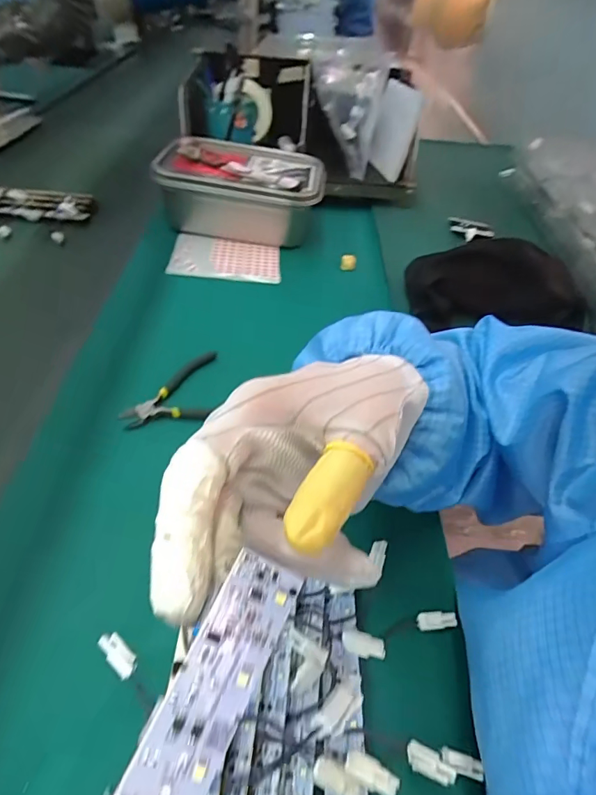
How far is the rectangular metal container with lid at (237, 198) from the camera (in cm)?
67.7
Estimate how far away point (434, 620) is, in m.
0.314
